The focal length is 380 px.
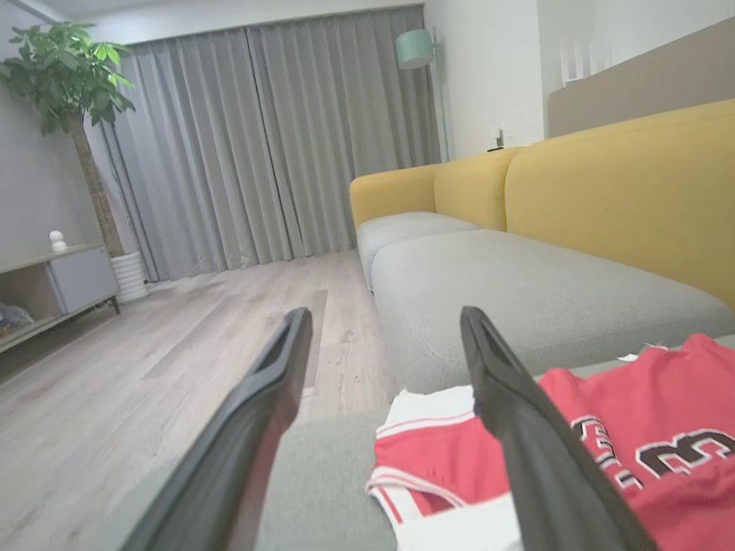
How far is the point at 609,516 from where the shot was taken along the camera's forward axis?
0.165 ft

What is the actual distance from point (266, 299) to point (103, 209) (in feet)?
5.021

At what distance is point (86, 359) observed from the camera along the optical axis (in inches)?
72.58

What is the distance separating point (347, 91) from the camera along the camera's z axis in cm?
344.9

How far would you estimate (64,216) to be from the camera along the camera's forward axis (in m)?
2.707

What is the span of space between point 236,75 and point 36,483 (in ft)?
10.883

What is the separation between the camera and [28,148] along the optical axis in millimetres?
2493

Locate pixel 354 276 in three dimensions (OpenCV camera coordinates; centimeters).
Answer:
(-8.6, 0.8, 259.5)

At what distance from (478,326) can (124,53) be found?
4.190 metres

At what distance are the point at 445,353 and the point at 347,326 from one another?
3.724 ft

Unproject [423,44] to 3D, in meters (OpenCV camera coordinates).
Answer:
(0.422, -1.753, 2.857)

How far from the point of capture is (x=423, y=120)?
356.4cm

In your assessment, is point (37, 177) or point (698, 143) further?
point (37, 177)

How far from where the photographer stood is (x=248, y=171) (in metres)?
3.512

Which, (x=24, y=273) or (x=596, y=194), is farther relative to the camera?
(x=24, y=273)

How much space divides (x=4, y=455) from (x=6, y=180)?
193.4 centimetres

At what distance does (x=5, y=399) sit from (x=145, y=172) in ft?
8.049

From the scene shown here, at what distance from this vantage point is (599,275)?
73.7 centimetres

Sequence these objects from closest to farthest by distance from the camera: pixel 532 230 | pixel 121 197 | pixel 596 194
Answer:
pixel 596 194
pixel 532 230
pixel 121 197

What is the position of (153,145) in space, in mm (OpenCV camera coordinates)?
(-1894, -1151, 3402)

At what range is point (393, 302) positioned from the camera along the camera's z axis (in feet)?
3.077

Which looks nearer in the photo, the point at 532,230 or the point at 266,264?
the point at 532,230

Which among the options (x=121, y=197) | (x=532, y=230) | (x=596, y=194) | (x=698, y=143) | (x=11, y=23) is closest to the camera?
(x=698, y=143)
